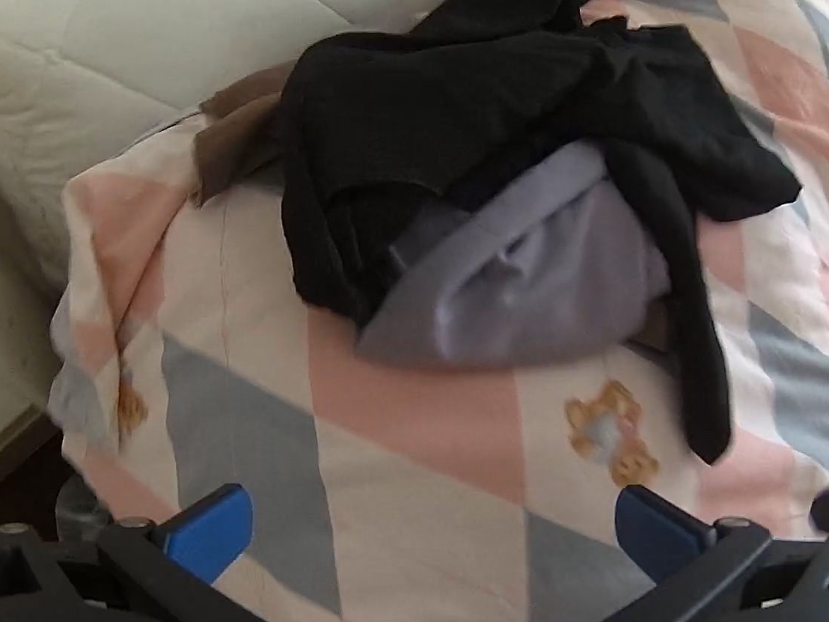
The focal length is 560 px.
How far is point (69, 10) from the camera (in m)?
0.342
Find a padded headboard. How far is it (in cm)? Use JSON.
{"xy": [161, 12], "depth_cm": 39.6}
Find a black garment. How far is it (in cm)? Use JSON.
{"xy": [483, 94], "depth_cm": 29.9}
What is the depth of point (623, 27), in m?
0.376
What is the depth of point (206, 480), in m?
0.356
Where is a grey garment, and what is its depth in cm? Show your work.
Position in the image: (521, 296)
Opposite edges: (467, 213), (540, 365)
Size in pixels = √((540 - 467)² + (365 - 213)²) = 169 px
Physical size ≈ 10.0 cm
Distance from the camera = focal length · physical size / size in pixels = 560 · 10.0 / 169 = 33.1 cm
